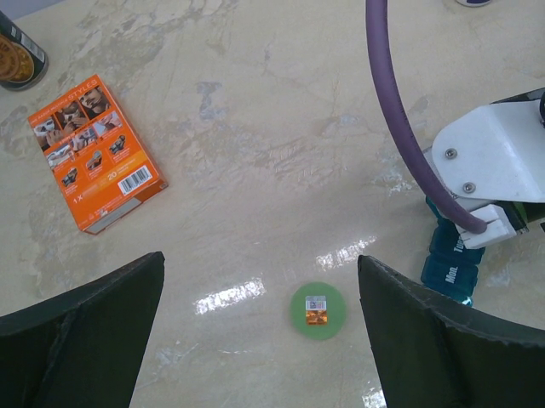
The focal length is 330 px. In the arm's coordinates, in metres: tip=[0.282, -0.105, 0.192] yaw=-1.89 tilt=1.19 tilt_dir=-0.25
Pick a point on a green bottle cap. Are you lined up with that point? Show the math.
Green bottle cap: at (318, 306)
Spot straight below the gripper: (296, 293)
Error right in the picture ≈ 0.020 m
Error up in the picture ≈ -0.011 m
Picture right, in the arm's axes = (cos(yaw), sin(yaw)) = (cos(-1.89), sin(-1.89)) = (-0.314, -0.949)
Picture up, in the arm's axes = (-sin(yaw), cos(yaw)) = (0.949, -0.314)
Move = error right * picture right + error up * picture up = 0.020 * (-0.314, -0.949) + (-0.011) * (0.949, -0.314) = (-0.017, -0.016) m
New position = tip + move = (0.282, -0.105) + (-0.017, -0.016) = (0.265, -0.121) m
Distance to move = sqrt((-0.017)^2 + (-0.016)^2) = 0.023 m
Lined up (within 0.02 m)? 0.023 >= 0.02, so no
